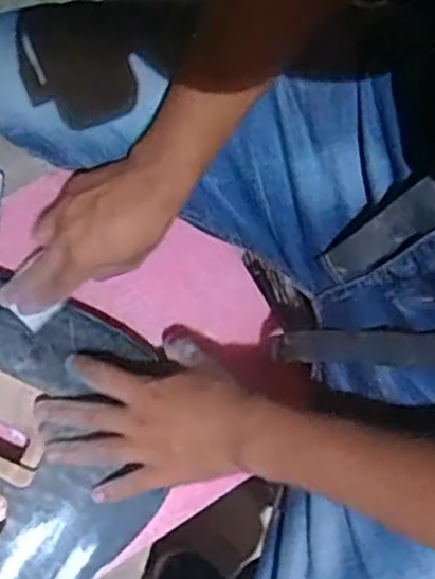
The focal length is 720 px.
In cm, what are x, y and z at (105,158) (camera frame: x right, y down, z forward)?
(-9.4, -11.0, 59.5)

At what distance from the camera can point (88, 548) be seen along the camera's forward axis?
1.878ft

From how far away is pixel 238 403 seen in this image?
518 mm

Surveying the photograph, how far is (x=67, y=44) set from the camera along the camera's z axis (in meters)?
0.57

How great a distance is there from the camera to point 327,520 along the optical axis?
0.52m

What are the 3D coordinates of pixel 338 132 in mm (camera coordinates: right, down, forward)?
(84, -112, 528)

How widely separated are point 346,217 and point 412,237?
0.06 m

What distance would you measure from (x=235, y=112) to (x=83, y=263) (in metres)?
0.16

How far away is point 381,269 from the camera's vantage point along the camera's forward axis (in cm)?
51.2

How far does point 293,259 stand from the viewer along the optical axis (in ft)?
1.86

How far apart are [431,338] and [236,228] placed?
17.1cm

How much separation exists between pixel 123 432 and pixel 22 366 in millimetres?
104

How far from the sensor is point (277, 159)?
1.789 feet

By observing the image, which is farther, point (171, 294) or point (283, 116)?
point (171, 294)

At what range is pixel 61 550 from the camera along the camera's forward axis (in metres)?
0.57

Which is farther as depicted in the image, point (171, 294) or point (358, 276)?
point (171, 294)

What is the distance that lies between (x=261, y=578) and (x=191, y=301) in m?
0.24

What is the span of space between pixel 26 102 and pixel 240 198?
197mm

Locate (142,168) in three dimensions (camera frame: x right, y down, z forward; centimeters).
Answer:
(-5.7, -9.0, 53.4)

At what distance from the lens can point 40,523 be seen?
571 millimetres
